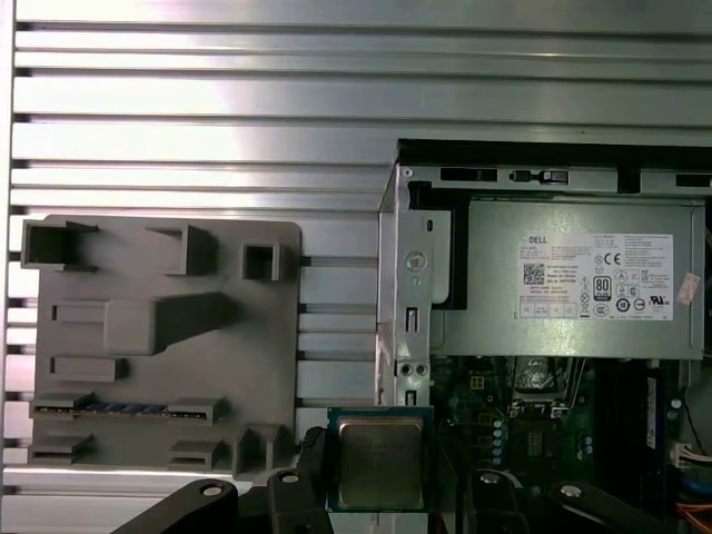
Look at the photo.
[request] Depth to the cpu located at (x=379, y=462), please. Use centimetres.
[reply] approx. 15.0 centimetres
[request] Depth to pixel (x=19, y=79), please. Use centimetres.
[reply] approx. 38.0 centimetres
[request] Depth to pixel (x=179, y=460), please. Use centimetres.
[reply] approx. 34.8 centimetres
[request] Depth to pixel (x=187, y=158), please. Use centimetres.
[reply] approx. 37.8 centimetres
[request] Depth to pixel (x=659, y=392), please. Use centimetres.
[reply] approx. 32.8 centimetres
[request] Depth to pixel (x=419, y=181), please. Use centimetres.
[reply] approx. 20.7 centimetres
